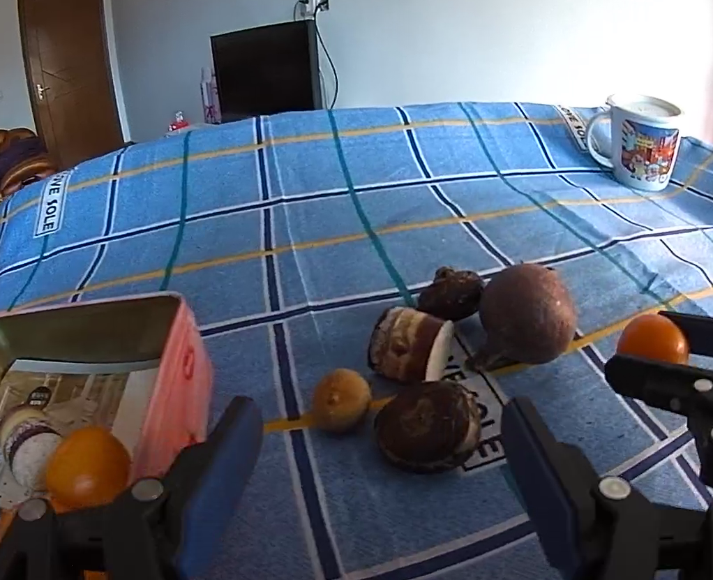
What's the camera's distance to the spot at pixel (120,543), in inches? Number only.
2.3
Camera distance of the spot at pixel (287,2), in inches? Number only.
62.4
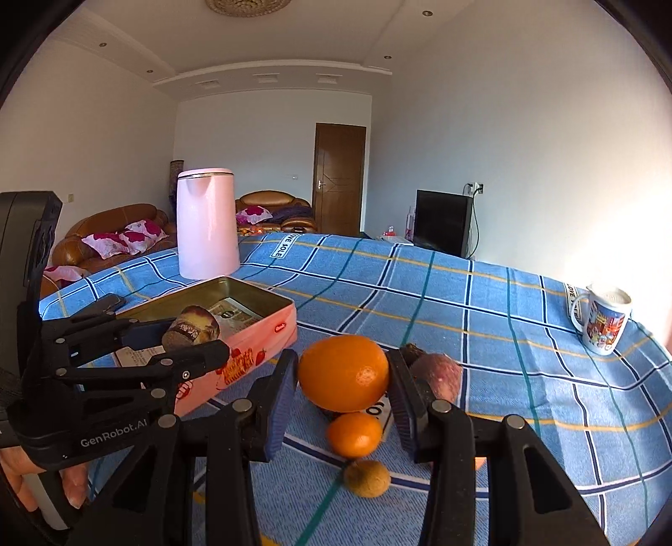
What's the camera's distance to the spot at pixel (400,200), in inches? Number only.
114.8
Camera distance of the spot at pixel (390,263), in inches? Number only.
18.7
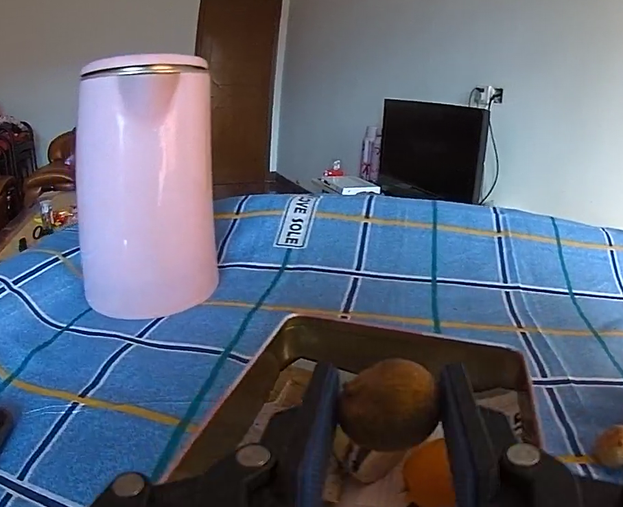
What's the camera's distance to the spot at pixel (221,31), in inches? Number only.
151.0
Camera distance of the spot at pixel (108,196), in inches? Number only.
12.2
